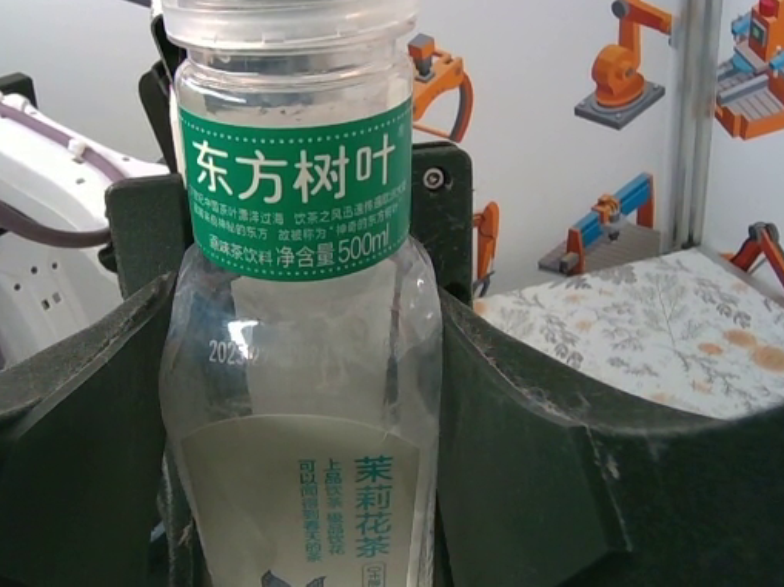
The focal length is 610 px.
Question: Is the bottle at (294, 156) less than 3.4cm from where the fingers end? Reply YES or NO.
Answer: NO

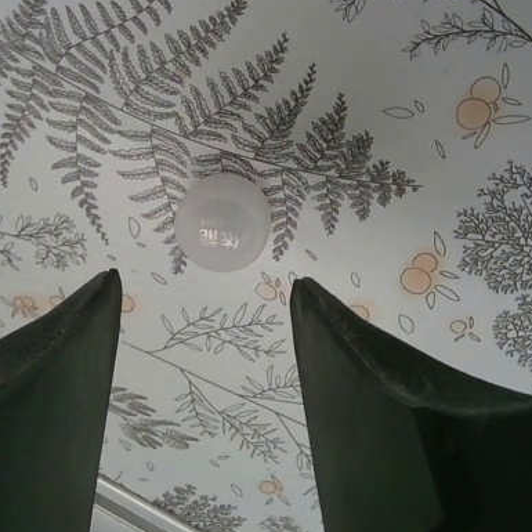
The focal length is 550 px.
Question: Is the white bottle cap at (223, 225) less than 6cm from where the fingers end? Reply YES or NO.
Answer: YES

